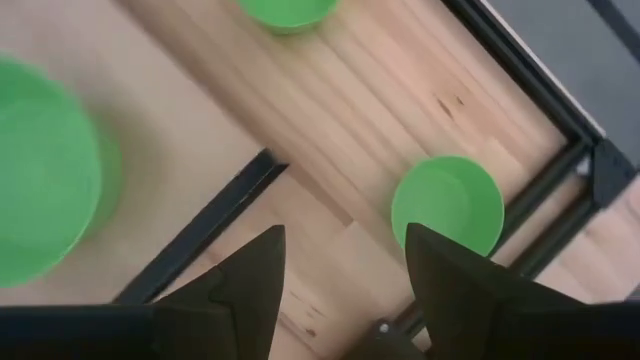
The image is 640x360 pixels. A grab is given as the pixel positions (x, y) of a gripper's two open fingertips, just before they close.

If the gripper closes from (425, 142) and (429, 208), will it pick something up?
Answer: Yes

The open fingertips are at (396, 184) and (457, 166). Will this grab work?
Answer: No

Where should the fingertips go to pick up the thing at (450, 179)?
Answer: [[425, 205], [451, 148]]

